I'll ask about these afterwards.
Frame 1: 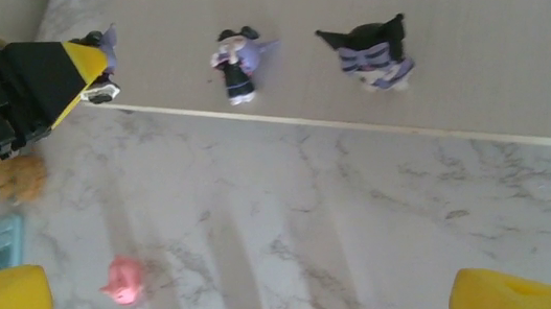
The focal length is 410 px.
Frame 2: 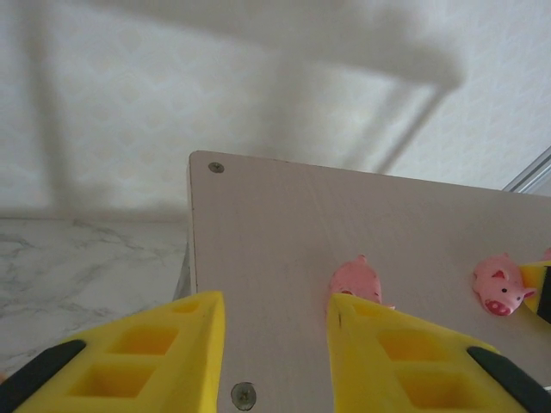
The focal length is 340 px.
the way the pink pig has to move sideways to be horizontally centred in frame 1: right.
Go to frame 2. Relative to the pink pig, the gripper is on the left.
